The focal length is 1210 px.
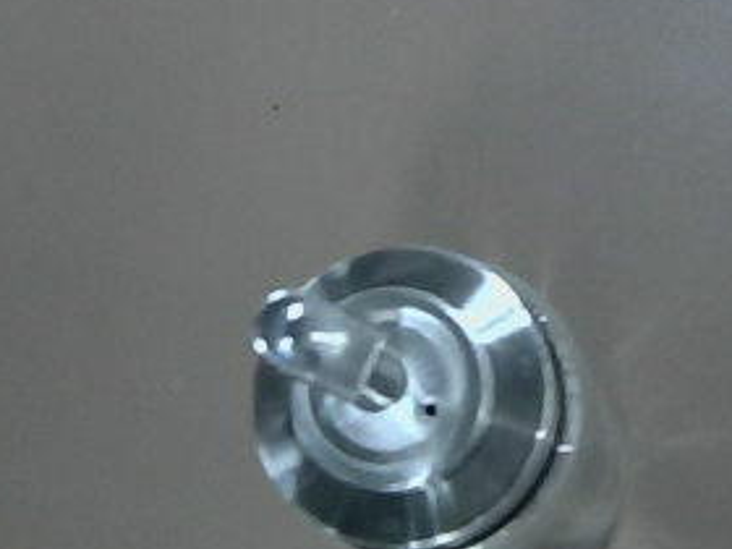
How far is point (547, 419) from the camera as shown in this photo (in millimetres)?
204

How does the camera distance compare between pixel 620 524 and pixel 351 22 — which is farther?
pixel 351 22

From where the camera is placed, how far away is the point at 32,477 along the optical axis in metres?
0.385

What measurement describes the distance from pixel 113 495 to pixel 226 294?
67 mm

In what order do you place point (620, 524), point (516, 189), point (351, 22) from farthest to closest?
1. point (351, 22)
2. point (516, 189)
3. point (620, 524)

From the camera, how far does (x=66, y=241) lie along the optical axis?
400mm

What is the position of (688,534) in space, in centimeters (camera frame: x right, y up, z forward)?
(9.0, -7.3, 33.3)

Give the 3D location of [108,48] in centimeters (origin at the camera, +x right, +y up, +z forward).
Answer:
(-8.3, 7.5, 41.2)

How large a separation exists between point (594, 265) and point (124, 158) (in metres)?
0.155

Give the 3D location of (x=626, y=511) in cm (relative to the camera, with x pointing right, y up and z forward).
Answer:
(7.3, -6.7, 33.7)

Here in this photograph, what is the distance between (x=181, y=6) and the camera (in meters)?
0.409

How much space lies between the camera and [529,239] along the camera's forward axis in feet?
1.187

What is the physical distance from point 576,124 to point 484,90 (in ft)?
0.103

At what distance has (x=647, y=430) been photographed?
1.120 ft

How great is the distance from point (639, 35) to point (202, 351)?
0.166 m

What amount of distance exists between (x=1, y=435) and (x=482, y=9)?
197 millimetres

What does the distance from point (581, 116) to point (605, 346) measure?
7.2cm

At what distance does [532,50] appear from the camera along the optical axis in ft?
1.230

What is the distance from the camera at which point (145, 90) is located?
0.405m

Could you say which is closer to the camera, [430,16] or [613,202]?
[613,202]

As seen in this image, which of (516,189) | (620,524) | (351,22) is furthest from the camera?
(351,22)

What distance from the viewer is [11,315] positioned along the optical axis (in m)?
0.399
